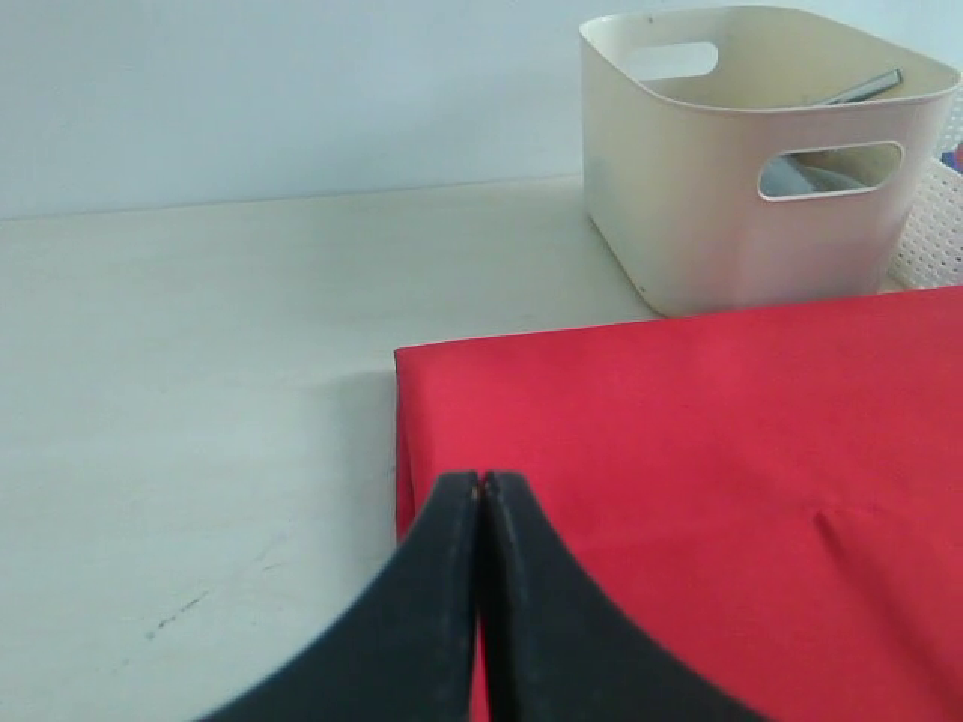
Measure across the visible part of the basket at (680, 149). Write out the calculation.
True size ≈ 22.8 cm
Edges: (584, 163), (928, 156)
Apparent size = √((928 - 584)² + (163 - 156)²) = 344 px
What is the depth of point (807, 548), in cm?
32.1
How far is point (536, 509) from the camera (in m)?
0.100
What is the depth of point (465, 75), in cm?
62.1
